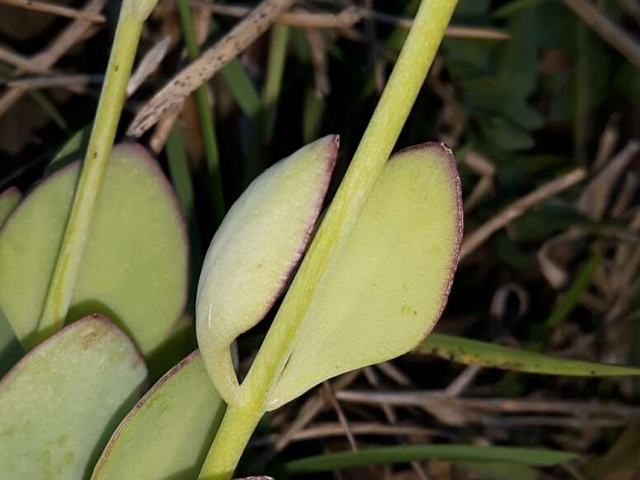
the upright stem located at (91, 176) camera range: 26.2 cm
